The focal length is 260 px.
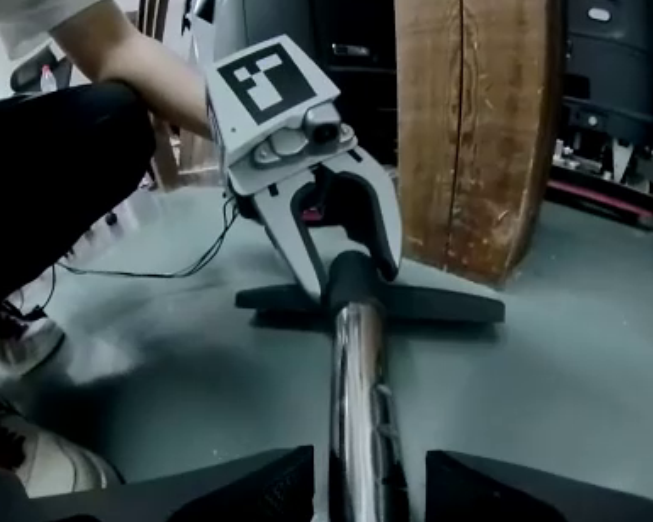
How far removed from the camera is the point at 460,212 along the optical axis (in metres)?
0.264

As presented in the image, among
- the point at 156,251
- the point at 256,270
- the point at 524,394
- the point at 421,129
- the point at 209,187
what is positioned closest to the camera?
the point at 524,394

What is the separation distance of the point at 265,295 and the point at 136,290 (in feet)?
1.061

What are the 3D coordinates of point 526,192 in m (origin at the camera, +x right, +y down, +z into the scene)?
(0.184, -0.076, 0.204)

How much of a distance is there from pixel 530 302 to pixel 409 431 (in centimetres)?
21.4

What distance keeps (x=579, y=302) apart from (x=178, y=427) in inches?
17.71

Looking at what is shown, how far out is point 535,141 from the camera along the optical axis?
0.183m

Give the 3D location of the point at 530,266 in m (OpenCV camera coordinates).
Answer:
(0.284, -0.006, 0.298)

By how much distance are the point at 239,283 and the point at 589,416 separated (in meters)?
0.421

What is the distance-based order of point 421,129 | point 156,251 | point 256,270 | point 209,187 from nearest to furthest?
1. point 421,129
2. point 256,270
3. point 156,251
4. point 209,187

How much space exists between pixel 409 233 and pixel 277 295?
0.188 metres

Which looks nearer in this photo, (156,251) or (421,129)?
(421,129)

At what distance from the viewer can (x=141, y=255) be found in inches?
22.87

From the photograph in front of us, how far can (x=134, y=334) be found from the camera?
0.306 meters

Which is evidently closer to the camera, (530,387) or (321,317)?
(530,387)

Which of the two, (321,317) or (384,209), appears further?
(321,317)

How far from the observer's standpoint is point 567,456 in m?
0.093

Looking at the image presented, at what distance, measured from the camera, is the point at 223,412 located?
0.185 metres

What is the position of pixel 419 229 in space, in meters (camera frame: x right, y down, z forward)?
(0.116, -0.043, 0.315)

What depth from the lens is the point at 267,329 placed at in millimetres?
267

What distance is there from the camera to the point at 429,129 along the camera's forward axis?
0.257 m

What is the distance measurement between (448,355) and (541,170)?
231 mm

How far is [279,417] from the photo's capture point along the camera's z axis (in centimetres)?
17.3
